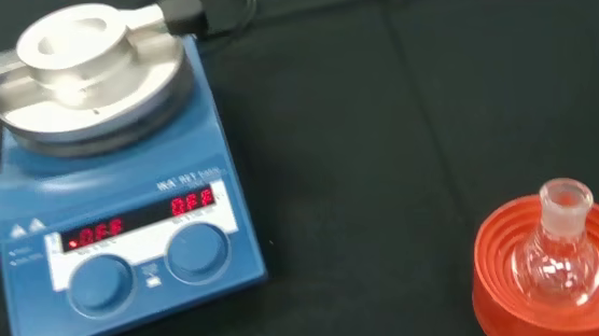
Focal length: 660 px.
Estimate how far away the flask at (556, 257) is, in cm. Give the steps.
True size ≈ 7.4 cm
Endpoints: (556, 179), (556, 305)
Apparent size = 305 − 179 = 126 px
Depth = focal length × true size / apparent size = 660 × 7.4 / 126 = 38.8 cm
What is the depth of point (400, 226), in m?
0.47
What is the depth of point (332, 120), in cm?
55.7
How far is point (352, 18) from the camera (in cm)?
66.0
